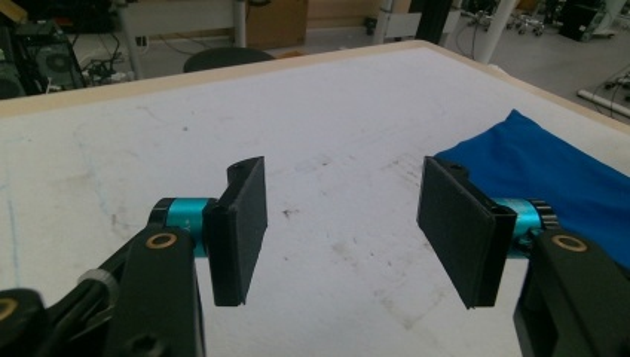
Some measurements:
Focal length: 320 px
Depth reading at the spot at column 167, row 42?
Answer: ~219.8 cm
Where along the depth axis is the spot at column 339, row 253, counting from the camera?
Answer: ~23.8 cm
Let me check the distance from the spot at column 339, row 253 to the spot at column 60, row 204.
Answer: ~21.4 cm
